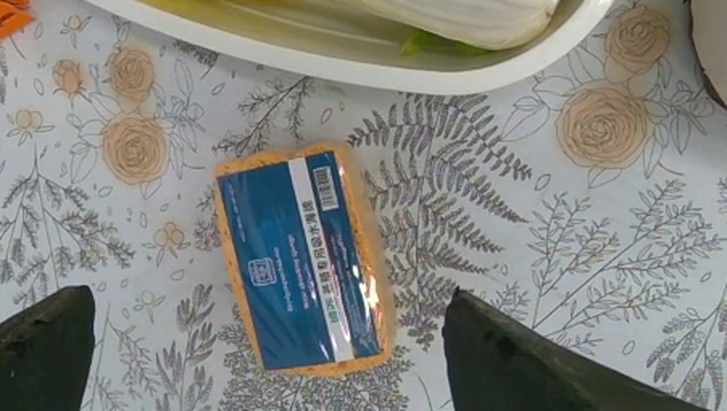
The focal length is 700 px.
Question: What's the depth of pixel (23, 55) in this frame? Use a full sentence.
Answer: The z-distance from the camera to pixel (23, 55) is 0.372 m.

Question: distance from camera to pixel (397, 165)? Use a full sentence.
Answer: Looking through the camera, pixel (397, 165) is about 0.351 m away.

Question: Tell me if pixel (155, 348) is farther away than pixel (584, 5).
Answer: yep

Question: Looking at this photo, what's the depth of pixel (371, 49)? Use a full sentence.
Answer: The camera is separated from pixel (371, 49) by 0.304 m.

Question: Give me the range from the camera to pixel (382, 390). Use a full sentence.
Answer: The distance between the lens and pixel (382, 390) is 0.371 m.

